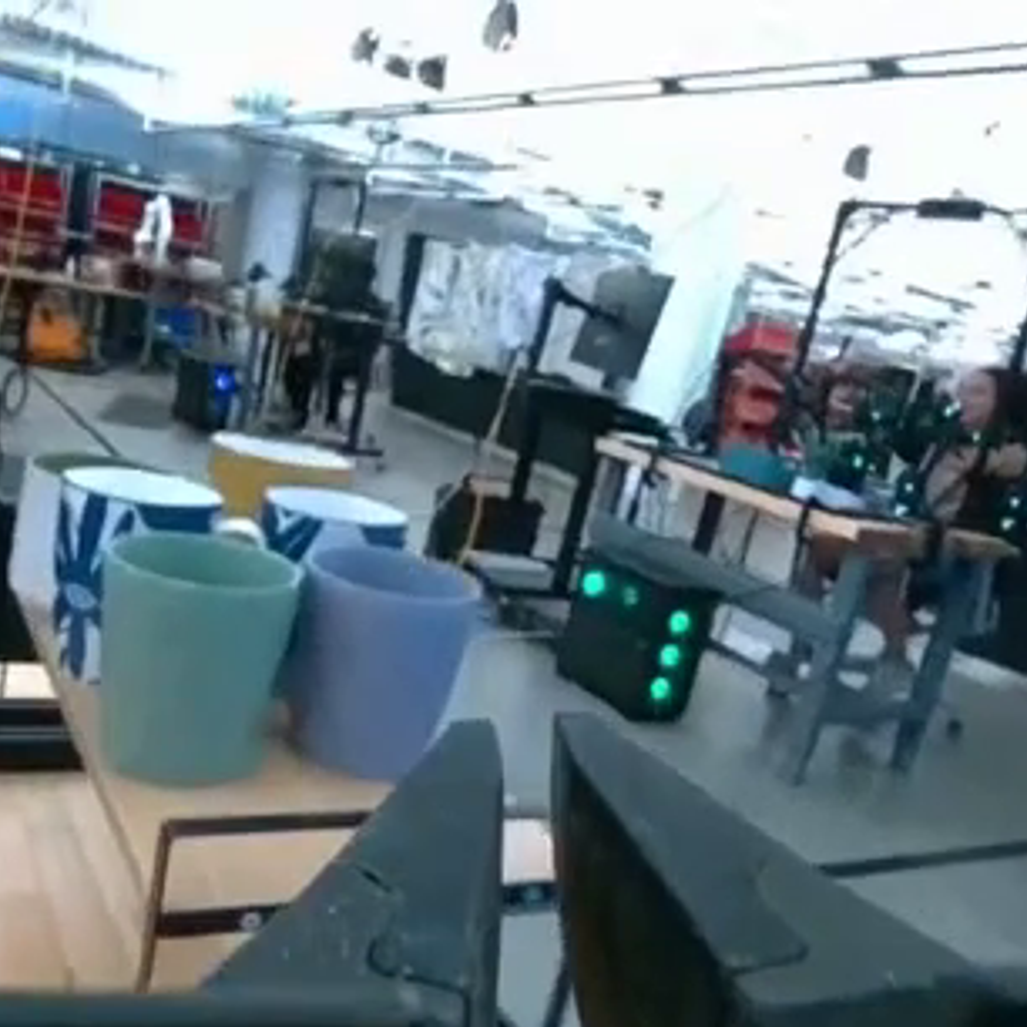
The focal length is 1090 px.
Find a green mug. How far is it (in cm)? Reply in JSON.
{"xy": [159, 649], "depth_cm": 46.9}
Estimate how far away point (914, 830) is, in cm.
321.6
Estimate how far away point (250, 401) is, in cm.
491.8
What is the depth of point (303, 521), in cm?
58.5
